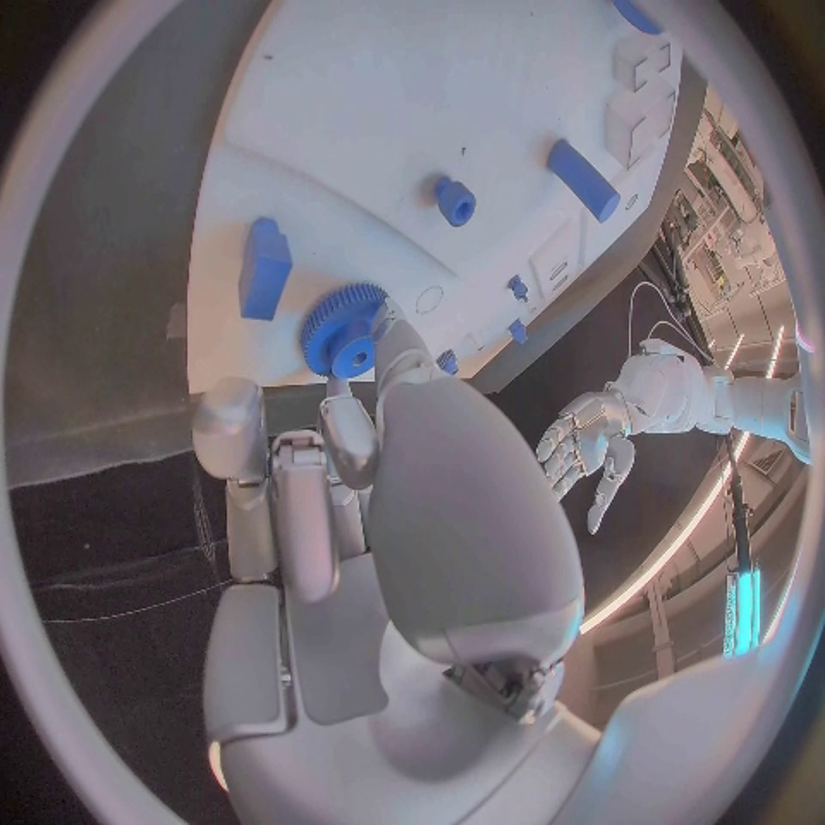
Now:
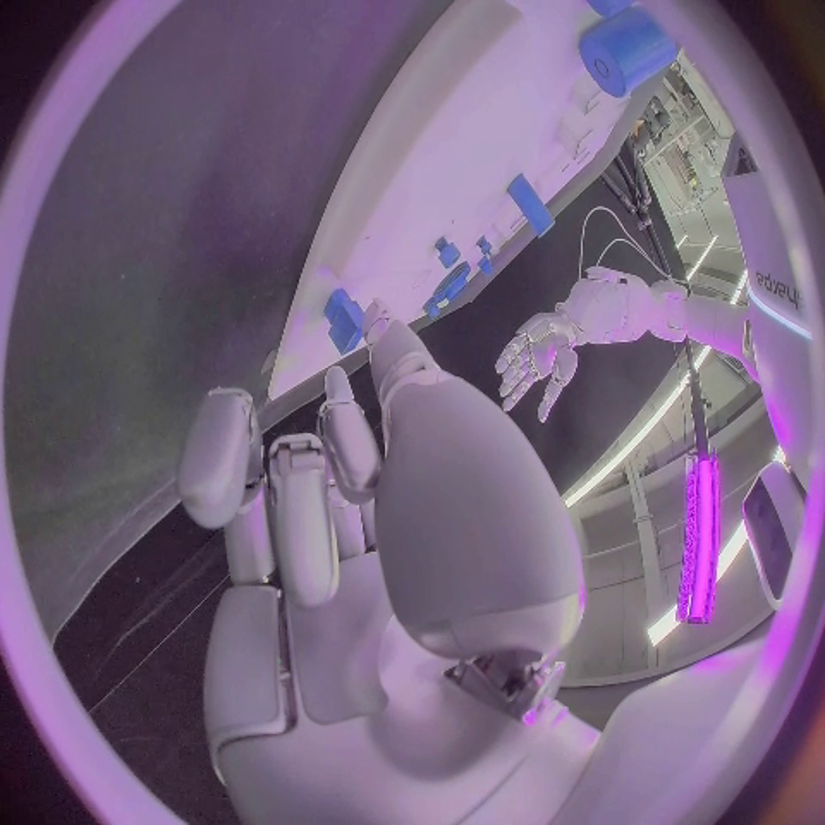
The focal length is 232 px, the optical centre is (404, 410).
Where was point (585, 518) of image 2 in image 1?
[599, 645]
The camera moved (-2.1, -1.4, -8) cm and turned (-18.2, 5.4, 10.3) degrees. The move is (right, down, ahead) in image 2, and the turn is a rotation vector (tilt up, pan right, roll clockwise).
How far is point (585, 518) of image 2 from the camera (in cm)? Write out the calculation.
In image 1: (599, 645)
Lens distortion: too large to triangulate
Depth by eye ≈ 225.4 cm
